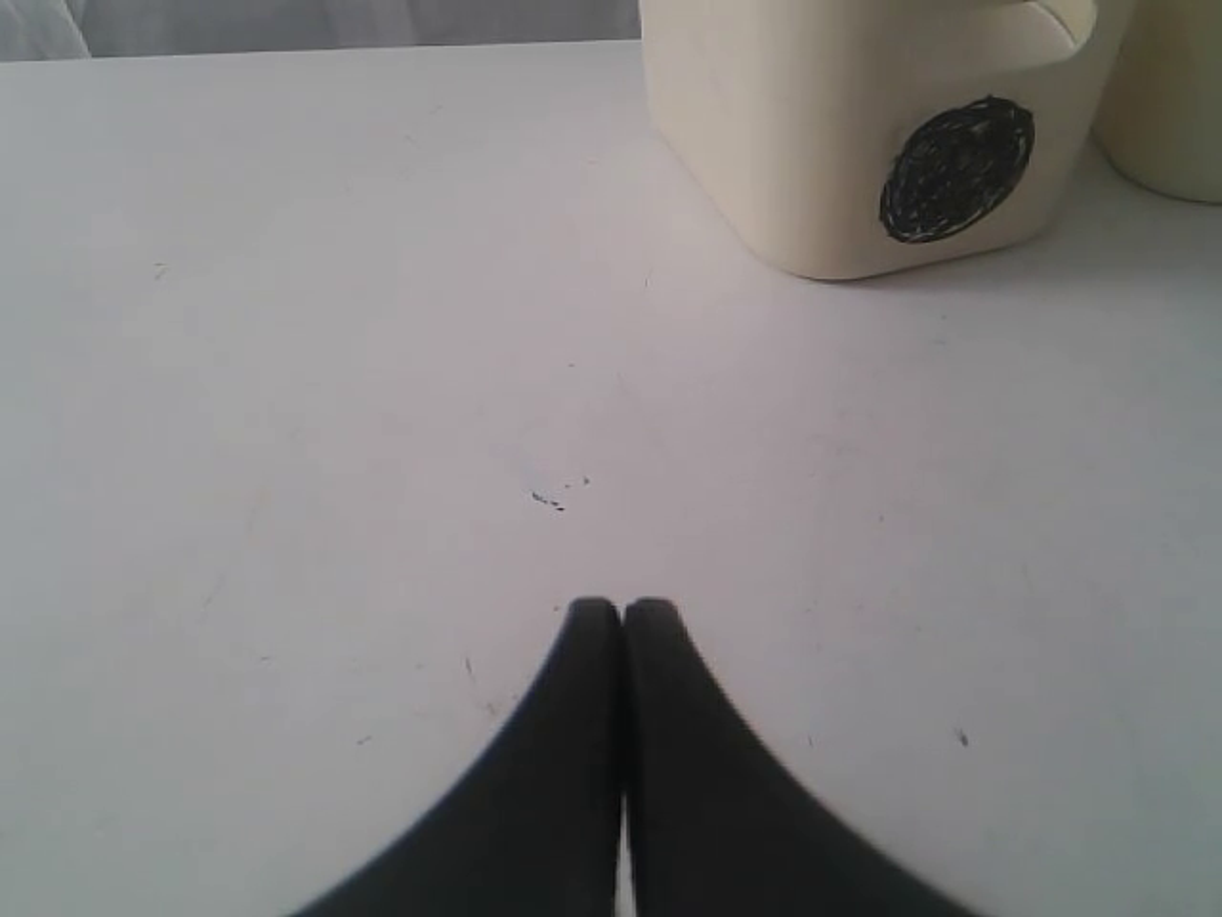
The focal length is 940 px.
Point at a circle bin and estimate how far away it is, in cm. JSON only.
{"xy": [879, 134], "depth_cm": 36.7}
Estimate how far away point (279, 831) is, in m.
0.24
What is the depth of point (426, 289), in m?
0.44
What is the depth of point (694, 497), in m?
0.33
